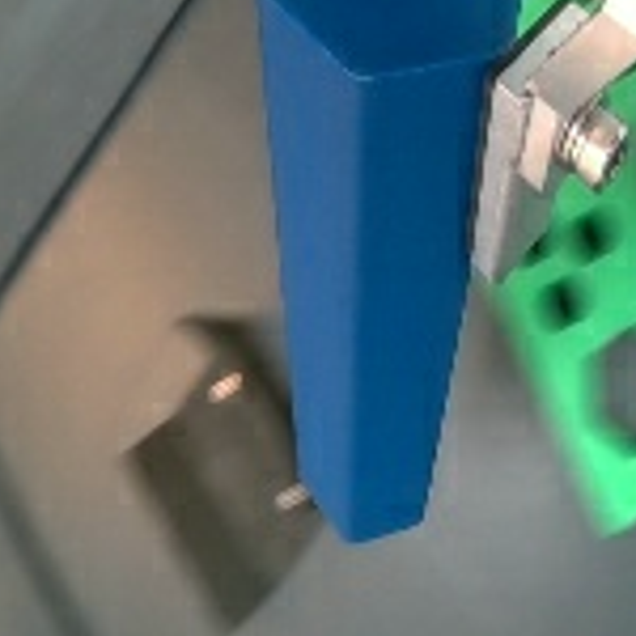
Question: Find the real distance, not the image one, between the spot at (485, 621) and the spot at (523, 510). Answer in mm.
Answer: About 58 millimeters.

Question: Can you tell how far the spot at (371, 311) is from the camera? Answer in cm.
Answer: It's roughly 14.3 centimeters from the lens.

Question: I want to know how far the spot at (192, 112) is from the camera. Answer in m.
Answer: It's roughly 0.508 meters from the lens.

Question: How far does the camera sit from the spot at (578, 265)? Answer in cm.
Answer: 35.7 centimeters from the camera.

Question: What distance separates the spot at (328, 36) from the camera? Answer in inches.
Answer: The spot at (328, 36) sits about 4.3 inches away.

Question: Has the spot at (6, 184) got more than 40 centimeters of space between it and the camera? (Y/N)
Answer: Y.

